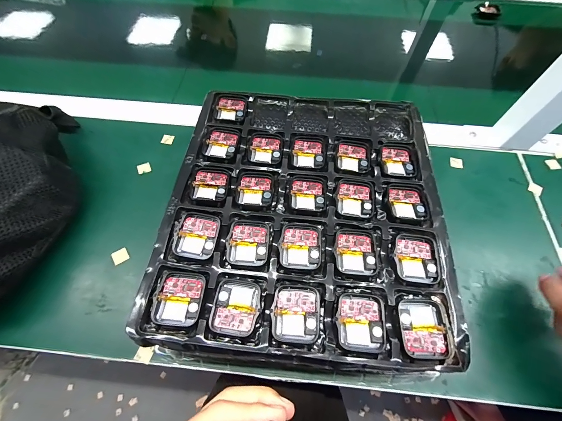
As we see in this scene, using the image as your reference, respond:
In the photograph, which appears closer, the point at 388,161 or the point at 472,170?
the point at 388,161

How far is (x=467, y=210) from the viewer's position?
0.32 m

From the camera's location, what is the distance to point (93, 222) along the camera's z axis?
0.30 meters

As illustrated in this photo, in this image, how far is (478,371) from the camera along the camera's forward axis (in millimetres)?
250

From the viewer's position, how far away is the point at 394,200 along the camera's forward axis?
0.27m

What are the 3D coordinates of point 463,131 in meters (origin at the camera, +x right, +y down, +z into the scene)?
(0.262, -0.113, 0.379)

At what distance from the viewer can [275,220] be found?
0.25m

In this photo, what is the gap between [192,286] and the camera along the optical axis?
8.73 inches

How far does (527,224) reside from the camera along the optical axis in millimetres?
313

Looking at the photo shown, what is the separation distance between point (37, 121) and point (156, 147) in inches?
5.02

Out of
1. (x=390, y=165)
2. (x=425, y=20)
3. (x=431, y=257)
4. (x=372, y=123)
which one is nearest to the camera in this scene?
(x=431, y=257)

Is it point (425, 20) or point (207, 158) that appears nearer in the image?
point (207, 158)

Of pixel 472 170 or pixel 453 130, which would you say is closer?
pixel 472 170

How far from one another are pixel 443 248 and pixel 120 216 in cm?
34.6

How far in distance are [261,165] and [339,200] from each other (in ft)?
0.30

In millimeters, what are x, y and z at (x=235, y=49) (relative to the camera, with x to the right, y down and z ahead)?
(-196, -690, 1127)

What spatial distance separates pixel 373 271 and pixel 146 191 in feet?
0.93

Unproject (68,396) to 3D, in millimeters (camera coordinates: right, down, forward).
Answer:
(-646, 563, 799)

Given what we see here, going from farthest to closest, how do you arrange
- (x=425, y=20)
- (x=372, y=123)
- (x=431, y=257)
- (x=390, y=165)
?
1. (x=425, y=20)
2. (x=372, y=123)
3. (x=390, y=165)
4. (x=431, y=257)

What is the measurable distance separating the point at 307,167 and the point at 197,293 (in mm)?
166

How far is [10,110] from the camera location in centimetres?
30.2

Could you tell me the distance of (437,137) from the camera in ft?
1.26

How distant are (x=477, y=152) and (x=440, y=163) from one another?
2.33 inches
